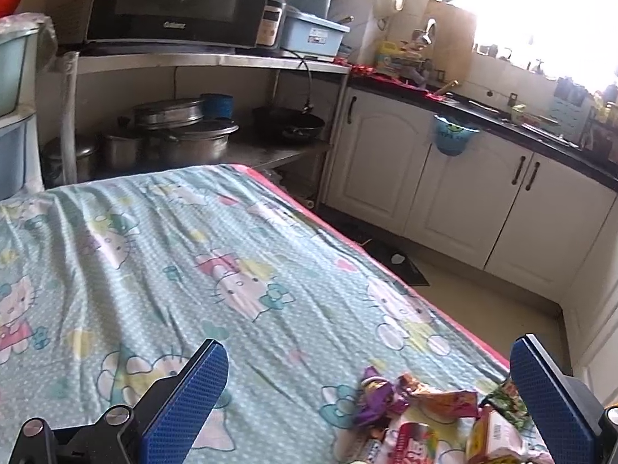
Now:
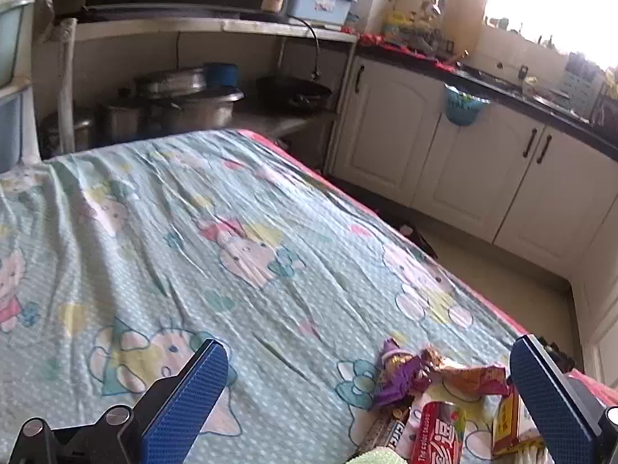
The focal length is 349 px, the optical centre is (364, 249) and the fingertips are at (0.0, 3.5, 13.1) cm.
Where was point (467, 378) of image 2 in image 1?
[440, 402]
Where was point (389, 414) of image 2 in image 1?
[367, 434]
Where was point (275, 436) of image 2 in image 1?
[264, 451]
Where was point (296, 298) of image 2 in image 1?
[284, 329]
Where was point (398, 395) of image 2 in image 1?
[375, 416]
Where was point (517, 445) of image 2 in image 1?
[487, 462]
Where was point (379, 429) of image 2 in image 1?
[358, 447]
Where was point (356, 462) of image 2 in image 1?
out of view
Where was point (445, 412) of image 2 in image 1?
[418, 433]
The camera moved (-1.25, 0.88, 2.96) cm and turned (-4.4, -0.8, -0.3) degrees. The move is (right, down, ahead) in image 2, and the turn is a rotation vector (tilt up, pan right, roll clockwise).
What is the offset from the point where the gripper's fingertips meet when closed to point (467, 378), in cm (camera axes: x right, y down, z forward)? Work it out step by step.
Match in image 1: (440, 402)
Lens distortion: significant, but it mostly cancels in the depth
Corrected for the turn = (440, 402) rotated by (4.4, 0.8, 0.3) degrees = (442, 372)
Shift in x = 442 - 467 = -25 px
Pixels from centre = 442 - 364 = 78 px
Depth = (focal length × move right - pixels from centre × move ahead) / shift = (349 × (-1.25) - 78 × 2.96) / (-25) = (-436.25 - 230.88) / (-25) = -667.13 / (-25) = 26.7 cm
Right of the camera ≈ 8.5 cm
Down from the camera ≈ 10.7 cm
From the fingertips = (right, down, depth) - fingertips = (8.5, 10.7, 26.7) - (0.0, 3.5, 13.1) = (8.5, 7.2, 13.6) cm
Between the fingers? no
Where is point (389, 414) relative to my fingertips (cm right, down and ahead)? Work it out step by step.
Match in image 1: (367, 434)
Lens distortion: too large to triangulate
Depth by eye ≈ 22.9 cm
Right of the camera ≈ 1.8 cm
Down from the camera ≈ 11.8 cm
From the fingertips = (right, down, depth) - fingertips = (1.8, 11.8, 22.9) - (0.0, 3.5, 13.1) = (1.8, 8.3, 9.8) cm
Between the fingers? no
